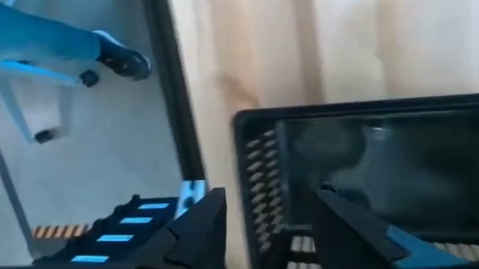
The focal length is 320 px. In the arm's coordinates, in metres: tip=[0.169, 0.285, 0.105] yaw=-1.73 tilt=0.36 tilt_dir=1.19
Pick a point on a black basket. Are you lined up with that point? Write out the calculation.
Black basket: at (434, 160)
Spot straight below the gripper: (316, 129)
Gap right in the picture ≈ 0.074 m
Gap up in the picture ≈ -0.015 m
Picture right, in the arm's axes = (cos(yaw), sin(yaw)) = (cos(-1.73), sin(-1.73)) = (-0.159, -0.987)
Picture up, in the arm's axes = (-sin(yaw), cos(yaw)) = (0.987, -0.159)
Move = gap right × picture right + gap up × picture up = 0.074 × (-0.159, -0.987) + (-0.015) × (0.987, -0.159) = (-0.027, -0.071) m
Goal = tip + move = (0.169, 0.285) + (-0.027, -0.071) = (0.142, 0.214) m
Length of the move = √((-0.027)² + (-0.071)²) = 0.076 m
Lined up (within 0.02 m)? 0.076 ≥ 0.02, so no
